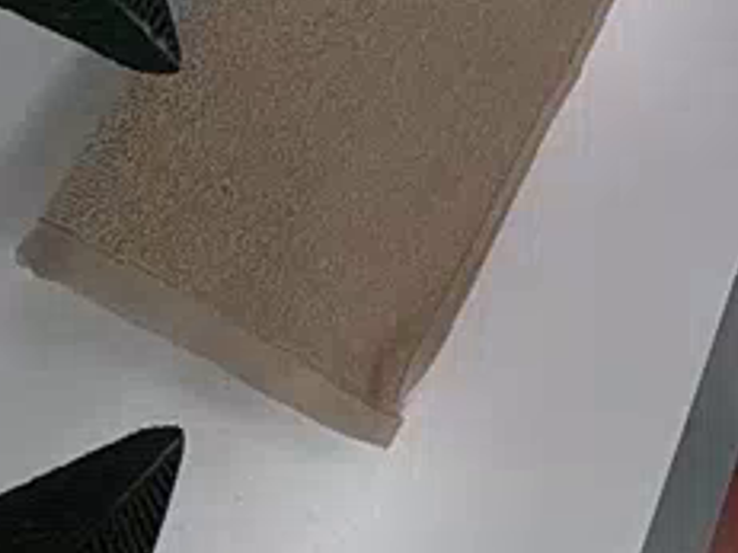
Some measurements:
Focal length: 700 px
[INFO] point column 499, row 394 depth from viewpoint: 13.6 in.
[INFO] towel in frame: True.
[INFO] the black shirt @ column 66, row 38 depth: Not in frame.
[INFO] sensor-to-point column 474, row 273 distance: 12.6 in.
